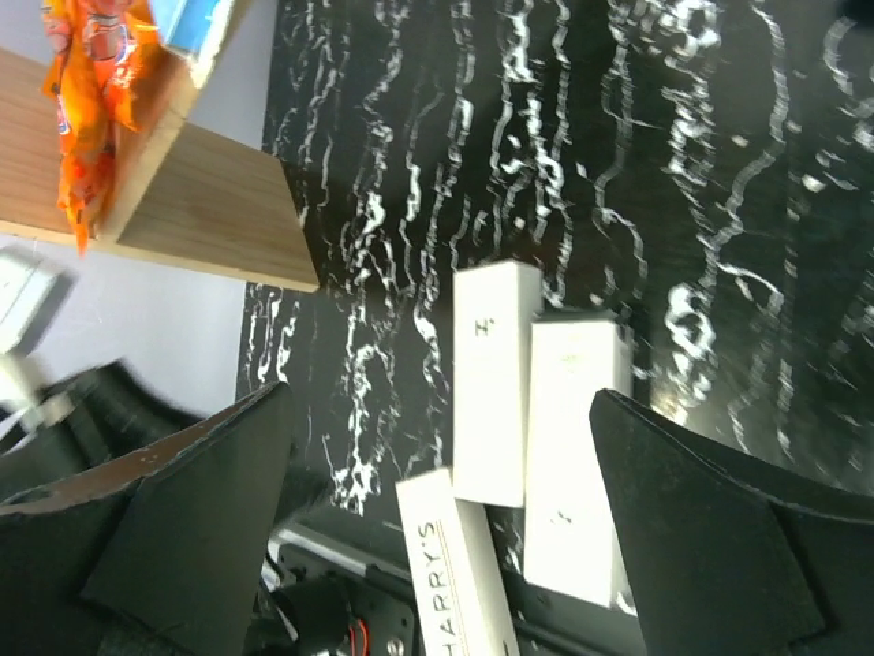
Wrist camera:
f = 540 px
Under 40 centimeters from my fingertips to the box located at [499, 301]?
Yes.
